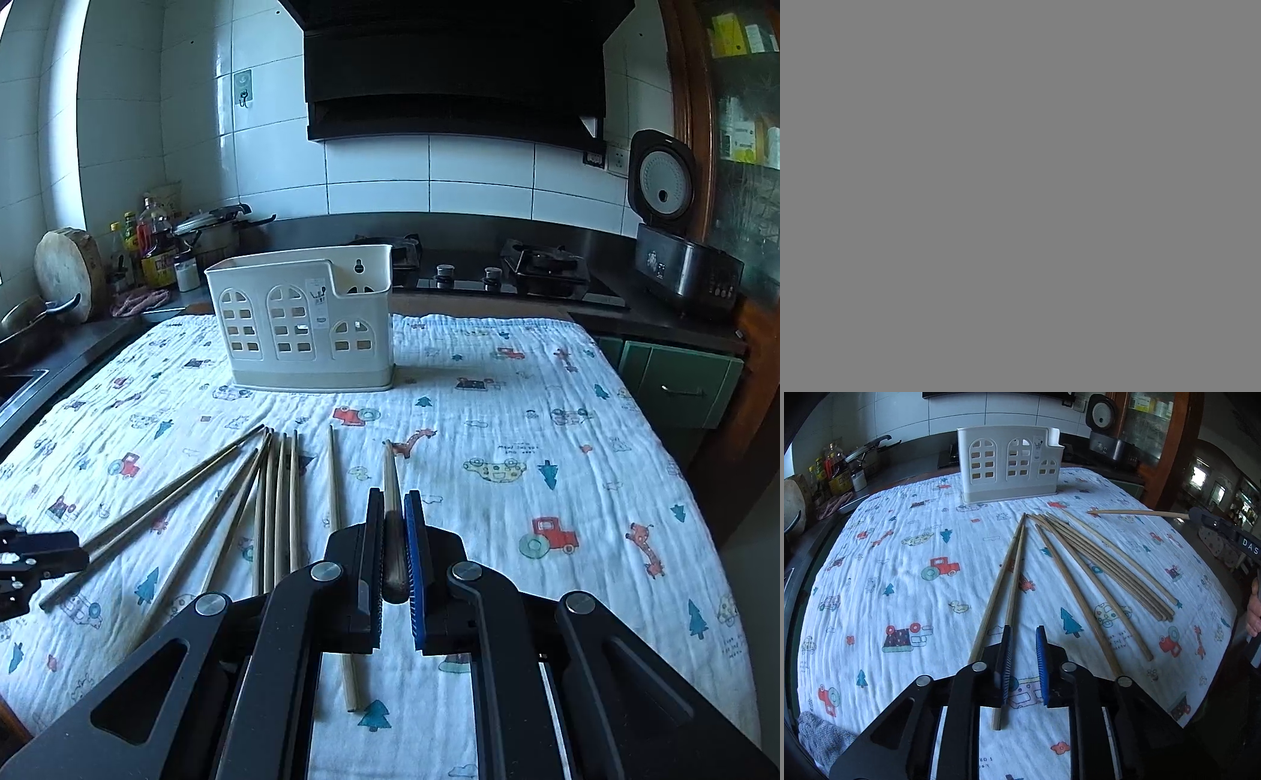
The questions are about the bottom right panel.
Operator: How far do you reckon the white cloth located at x=903, y=583 is from pixel x=988, y=569? I need it in centimeters.
Robot: 10.2
Operator: Give the 3D distance separating pixel x=1139, y=564 and pixel x=1027, y=650. I need it in centimeters.
Robot: 20.6
Operator: I want to know how far the white cloth located at x=903, y=583 is from the camera. I need it in centimeters.
Robot: 17.7
Operator: i need the depth for pixel x=1139, y=564
I need it in centimeters.
Robot: 23.2
Operator: What's the front-to-back distance from pixel x=966, y=619 to pixel x=1013, y=460, relative to the camera? I need it in centimeters.
Robot: 10.2
Operator: Compute the depth of pixel x=995, y=504 in camera coordinates. I need it in centimeters.
Robot: 30.0
Operator: How distant is pixel x=995, y=504 from pixel x=1013, y=460? I need it in centimeters.
Robot: 8.6
